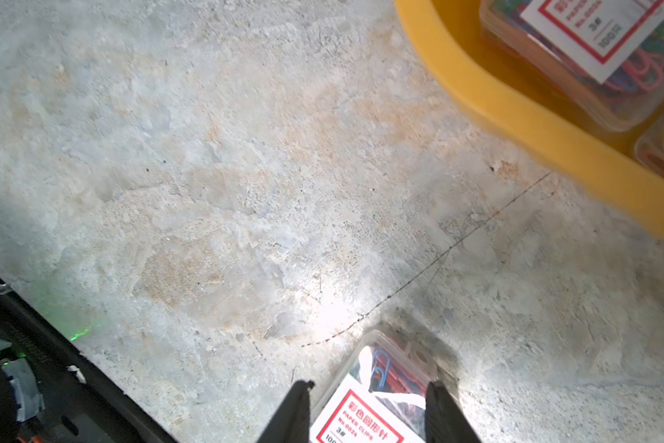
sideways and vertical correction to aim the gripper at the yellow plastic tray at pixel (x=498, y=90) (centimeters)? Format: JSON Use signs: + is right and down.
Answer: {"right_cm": 3.3, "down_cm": -8.2}
